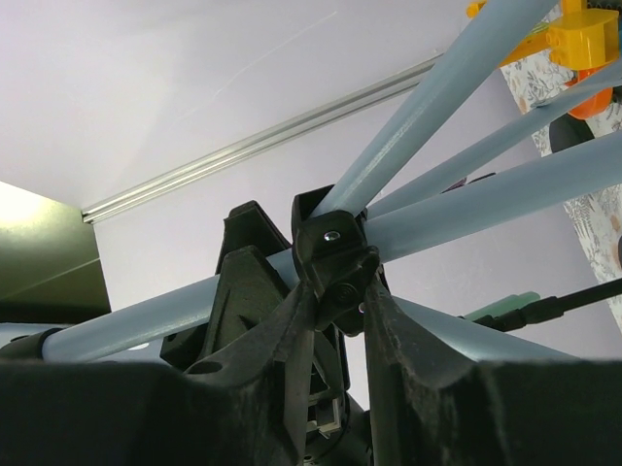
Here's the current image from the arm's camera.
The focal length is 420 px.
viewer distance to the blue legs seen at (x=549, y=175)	14.9 cm
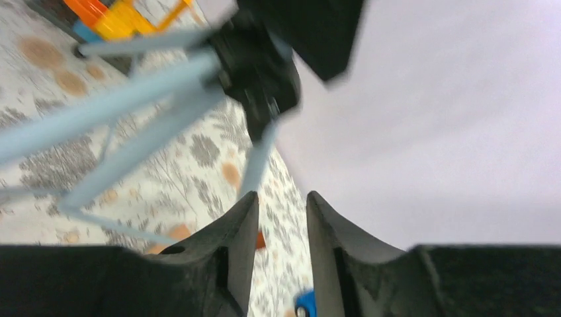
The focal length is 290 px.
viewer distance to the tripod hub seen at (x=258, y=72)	12.5 cm
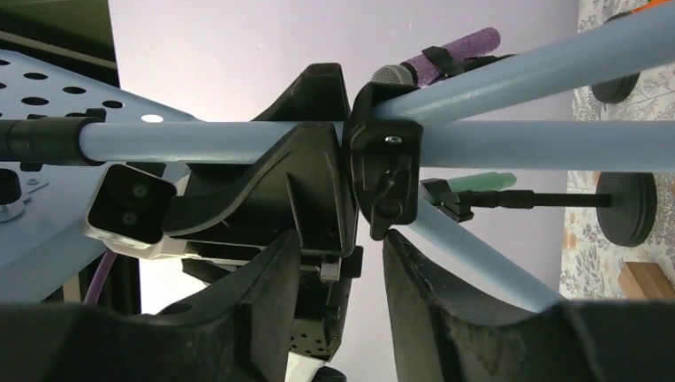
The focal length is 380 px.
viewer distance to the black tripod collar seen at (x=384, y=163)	14.1 cm
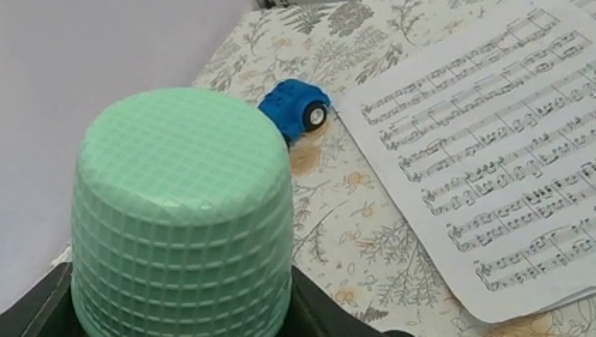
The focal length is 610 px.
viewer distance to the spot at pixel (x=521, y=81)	52.7 cm
